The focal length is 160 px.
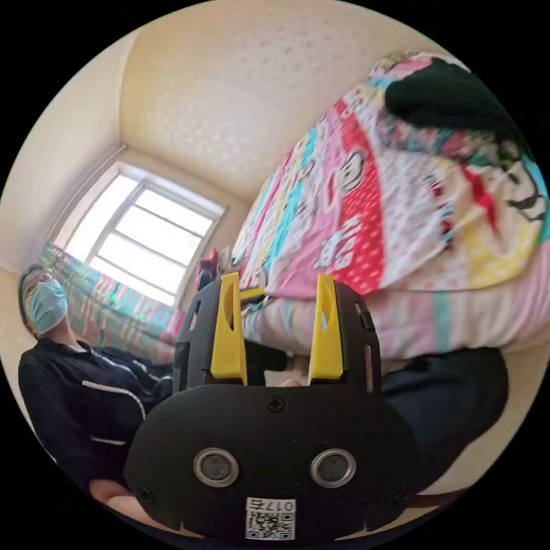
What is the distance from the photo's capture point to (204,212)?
2229 mm

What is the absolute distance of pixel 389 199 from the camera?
219 mm

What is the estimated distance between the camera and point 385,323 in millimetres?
183

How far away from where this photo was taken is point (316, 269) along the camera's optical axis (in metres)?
0.33

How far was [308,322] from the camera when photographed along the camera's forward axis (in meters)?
0.30

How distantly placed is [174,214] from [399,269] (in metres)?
2.67

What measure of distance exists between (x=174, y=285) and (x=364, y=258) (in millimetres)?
2156

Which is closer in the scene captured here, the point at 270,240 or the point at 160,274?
the point at 270,240

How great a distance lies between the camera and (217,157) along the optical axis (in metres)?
1.68

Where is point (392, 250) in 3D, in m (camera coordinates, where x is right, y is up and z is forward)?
(0.167, 0.044, 0.191)

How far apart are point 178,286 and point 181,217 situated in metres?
1.05

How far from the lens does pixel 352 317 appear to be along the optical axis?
3.13 inches

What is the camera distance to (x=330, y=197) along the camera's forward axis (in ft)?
1.31

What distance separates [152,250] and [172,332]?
1126 millimetres

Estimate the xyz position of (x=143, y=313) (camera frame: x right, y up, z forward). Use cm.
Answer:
(-133.3, -33.2, 129.2)

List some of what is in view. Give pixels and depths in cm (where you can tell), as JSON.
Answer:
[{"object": "window", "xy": [143, 229]}, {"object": "bed", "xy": [401, 229], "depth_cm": 18.6}]

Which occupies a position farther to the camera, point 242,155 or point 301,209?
point 242,155

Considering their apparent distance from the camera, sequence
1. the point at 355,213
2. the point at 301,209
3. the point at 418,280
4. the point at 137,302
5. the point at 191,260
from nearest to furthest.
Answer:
the point at 418,280
the point at 355,213
the point at 301,209
the point at 137,302
the point at 191,260
